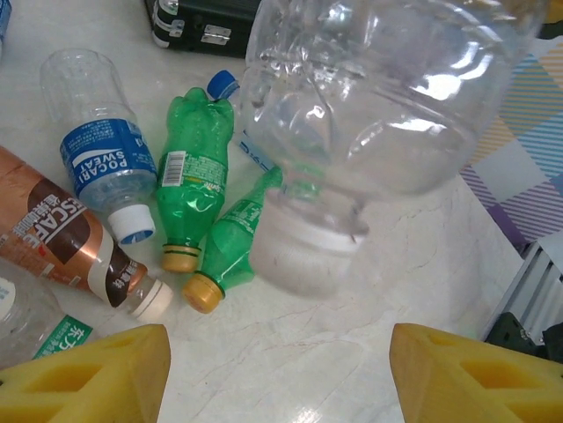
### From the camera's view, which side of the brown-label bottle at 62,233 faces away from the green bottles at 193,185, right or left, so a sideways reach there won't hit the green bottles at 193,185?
left

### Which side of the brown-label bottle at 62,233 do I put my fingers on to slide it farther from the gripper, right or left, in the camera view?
right

